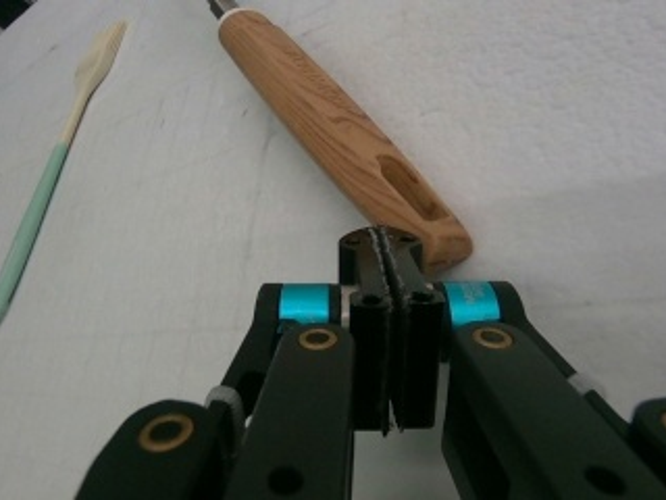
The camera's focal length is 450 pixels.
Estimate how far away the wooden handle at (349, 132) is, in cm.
11.1
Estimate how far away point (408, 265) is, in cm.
8.3
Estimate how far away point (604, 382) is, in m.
0.082
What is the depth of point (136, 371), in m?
0.159
